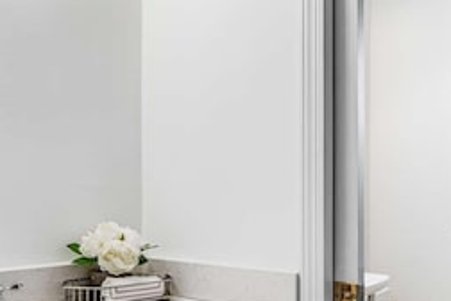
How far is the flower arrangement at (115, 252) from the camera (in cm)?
155.4
